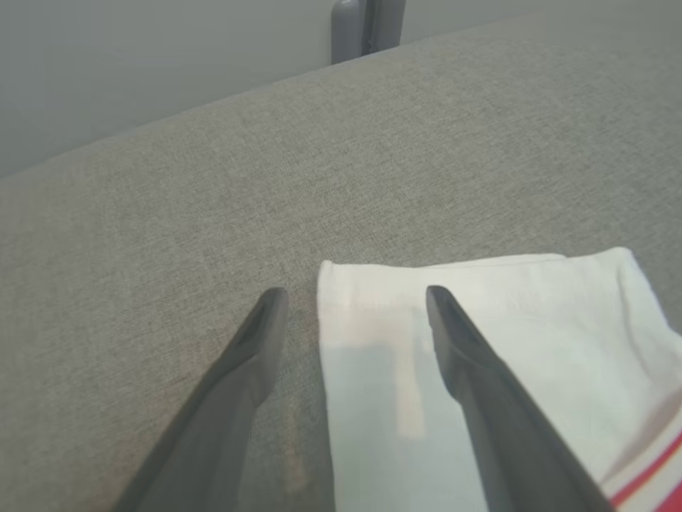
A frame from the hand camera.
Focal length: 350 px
**Now find how far the spot at (x=186, y=265) is from the spot at (x=496, y=131). Measure in m.**
0.155 m.

**dist the spot at (x=27, y=50) to the spot at (x=42, y=307)? Measure in m.**
0.336 m.

**How much distance separates the camera from the spot at (x=42, y=307)? Measure in m.**
0.129 m.

**So how far away from us is the spot at (x=223, y=138) in this picture? Measure in m.**
0.169 m.

**What's the depth of the spot at (x=186, y=265) in this frame? Measure in m.**
0.136 m.

**Do you think the spot at (x=496, y=131) or the spot at (x=27, y=50) is closer to the camera?**
The spot at (x=496, y=131).

**Camera distance of the spot at (x=614, y=39)? Measure in m.**
0.216 m.

